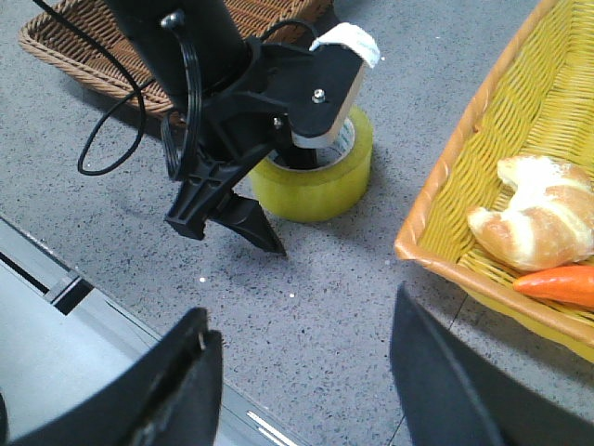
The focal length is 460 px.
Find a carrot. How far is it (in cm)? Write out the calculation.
Location: (563, 283)
Edge pixels: (552, 299), (557, 268)
Size in the image = √((557 - 552)² + (299 - 268)²) = 31 px
Real size ≈ 2.1 cm
Depth = focal length · real size / size in the image = 460 · 2.1 / 31 = 31.2 cm
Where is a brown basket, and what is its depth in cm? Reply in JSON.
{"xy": [46, 39], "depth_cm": 49.1}
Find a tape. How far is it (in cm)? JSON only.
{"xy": [318, 194], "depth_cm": 36.2}
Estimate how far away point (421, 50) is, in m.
0.517
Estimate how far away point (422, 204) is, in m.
0.305
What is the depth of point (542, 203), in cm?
31.6
